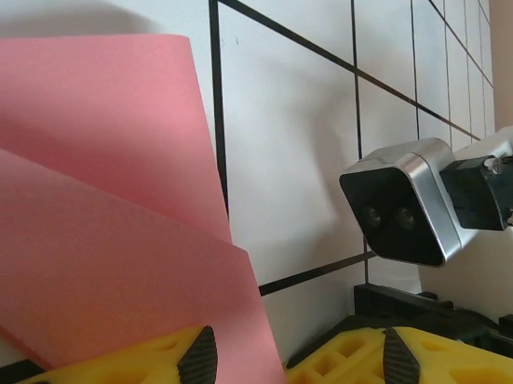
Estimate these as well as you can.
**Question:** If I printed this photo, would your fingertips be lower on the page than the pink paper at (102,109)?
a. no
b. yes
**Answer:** b.

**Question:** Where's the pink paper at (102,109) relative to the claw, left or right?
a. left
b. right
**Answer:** a.

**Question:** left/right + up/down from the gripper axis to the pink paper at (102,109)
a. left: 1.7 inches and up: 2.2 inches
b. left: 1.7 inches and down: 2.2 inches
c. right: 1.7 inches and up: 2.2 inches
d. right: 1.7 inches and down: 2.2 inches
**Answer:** a.

